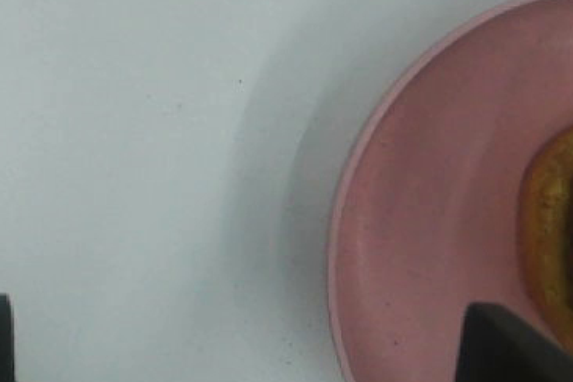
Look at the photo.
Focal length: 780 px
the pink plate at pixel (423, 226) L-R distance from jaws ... right 7.1 cm
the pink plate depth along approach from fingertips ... 16.2 cm
